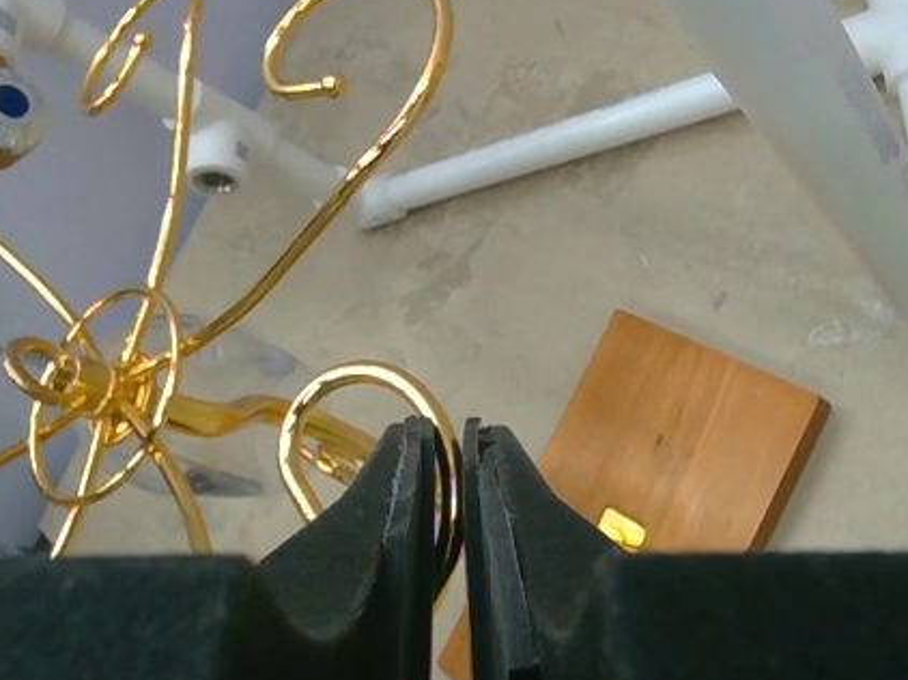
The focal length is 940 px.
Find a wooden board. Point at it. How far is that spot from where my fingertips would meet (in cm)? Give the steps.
Where the fingertips would meet: at (453, 408), depth: about 14.8 cm
Wooden board: at (685, 435), depth: about 45.6 cm
Forward = object depth - fingertip depth = 45.6 - 14.8 = 30.8 cm
Right of the fingertips: about 10.9 cm
Down from the fingertips: about 6.8 cm
Straight-line distance = sqrt(forward^2 + right^2 + down^2) = sqrt(30.8^2 + 10.9^2 + 6.8^2) = 33.4 cm
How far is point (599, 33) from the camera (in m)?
0.61
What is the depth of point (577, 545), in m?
0.09
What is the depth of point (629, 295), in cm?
52.6
